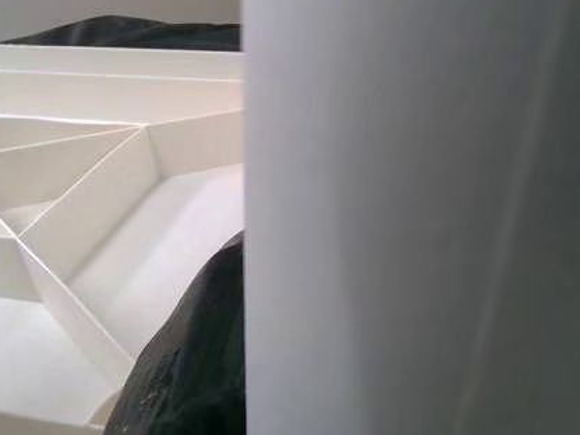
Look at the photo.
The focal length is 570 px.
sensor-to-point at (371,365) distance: 2.4 inches
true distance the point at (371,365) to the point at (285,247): 0.6 inches
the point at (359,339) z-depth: 2.4 inches
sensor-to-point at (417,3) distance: 1.8 inches
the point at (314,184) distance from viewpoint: 2.3 inches
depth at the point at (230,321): 2.9 inches
